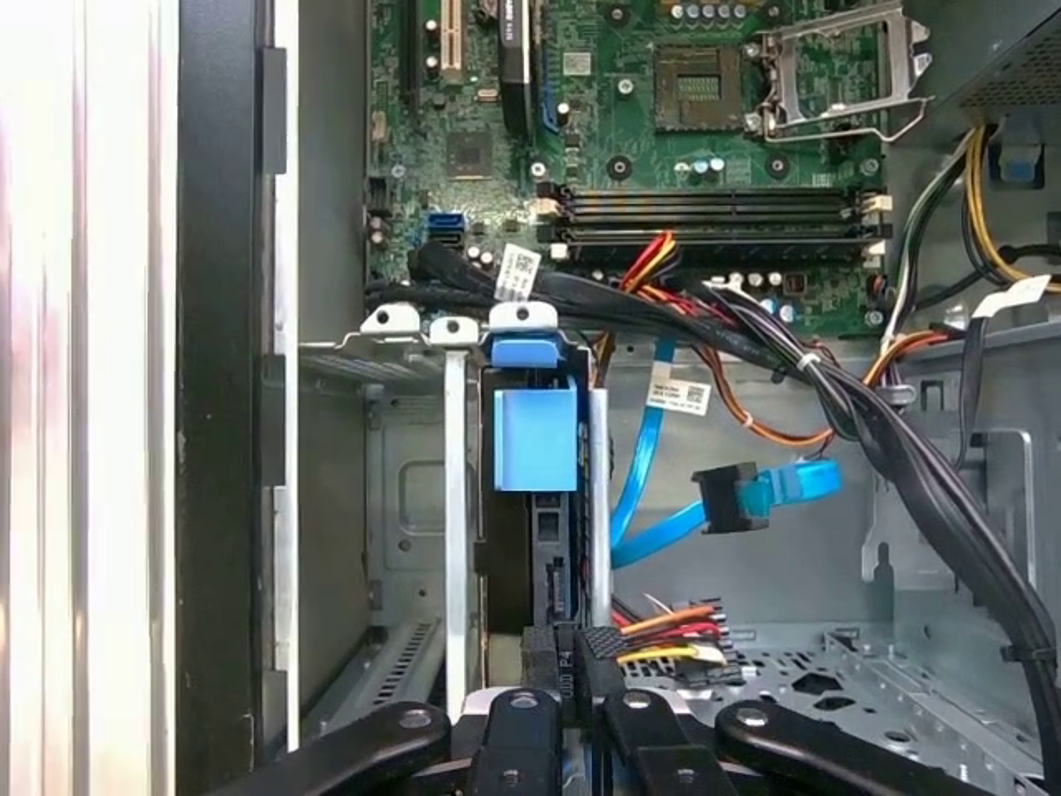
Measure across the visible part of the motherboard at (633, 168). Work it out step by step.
True size ≈ 24.4 cm
Edges: (370, 168), (882, 168)
Size in the image = 882 - 370 = 512 px
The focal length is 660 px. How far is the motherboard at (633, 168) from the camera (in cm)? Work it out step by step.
Depth = focal length · true size / size in the image = 660 · 24.4 / 512 = 31.5 cm
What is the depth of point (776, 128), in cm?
30.7
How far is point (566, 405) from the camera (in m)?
0.170
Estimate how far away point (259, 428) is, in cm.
15.7
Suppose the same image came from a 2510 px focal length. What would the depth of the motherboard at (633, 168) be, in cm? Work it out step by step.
Depth = focal length · true size / size in the image = 2510 · 24.4 / 512 = 119.6 cm
